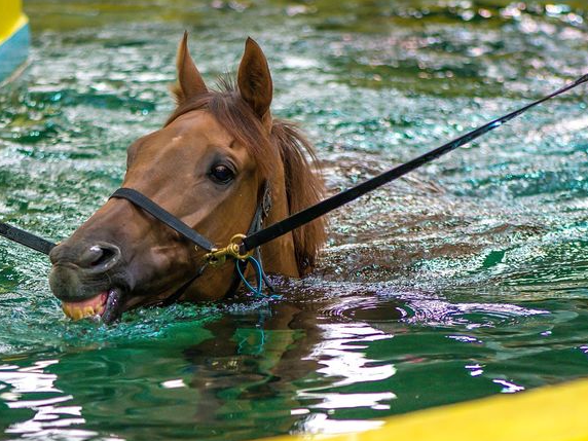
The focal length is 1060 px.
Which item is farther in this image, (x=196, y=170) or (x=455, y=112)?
(x=455, y=112)

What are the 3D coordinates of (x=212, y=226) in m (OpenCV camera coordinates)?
(-0.26, 0.02, 3.32)

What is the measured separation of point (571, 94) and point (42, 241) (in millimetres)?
4978

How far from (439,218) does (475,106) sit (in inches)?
91.9

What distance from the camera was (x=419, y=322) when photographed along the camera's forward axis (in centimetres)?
354

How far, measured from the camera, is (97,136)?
6.48m

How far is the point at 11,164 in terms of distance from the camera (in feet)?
19.2

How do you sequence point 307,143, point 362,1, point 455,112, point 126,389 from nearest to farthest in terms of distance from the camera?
1. point 126,389
2. point 307,143
3. point 455,112
4. point 362,1

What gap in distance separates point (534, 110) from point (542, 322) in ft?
12.9

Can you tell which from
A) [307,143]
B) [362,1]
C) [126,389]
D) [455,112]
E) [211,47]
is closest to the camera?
[126,389]

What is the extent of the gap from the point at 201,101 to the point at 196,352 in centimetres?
88

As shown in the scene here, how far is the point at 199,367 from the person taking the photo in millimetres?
3094

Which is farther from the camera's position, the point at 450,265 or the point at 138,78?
the point at 138,78

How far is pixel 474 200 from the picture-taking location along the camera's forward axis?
18.6ft

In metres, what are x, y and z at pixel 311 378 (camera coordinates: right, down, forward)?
(0.05, 0.45, 3.00)

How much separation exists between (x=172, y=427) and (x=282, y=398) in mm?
340

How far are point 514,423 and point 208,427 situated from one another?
39.7 inches

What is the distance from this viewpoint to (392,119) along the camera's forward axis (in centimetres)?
703

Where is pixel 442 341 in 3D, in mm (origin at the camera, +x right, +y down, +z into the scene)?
(466, 381, 3349)

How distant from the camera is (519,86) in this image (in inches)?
306

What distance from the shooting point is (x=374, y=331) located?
343 centimetres

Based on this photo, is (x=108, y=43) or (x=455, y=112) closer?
(x=455, y=112)

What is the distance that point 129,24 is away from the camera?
9.79m
